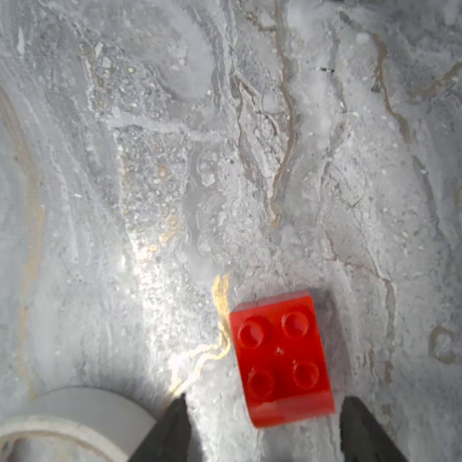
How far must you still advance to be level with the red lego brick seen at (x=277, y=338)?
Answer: about 2.4 cm
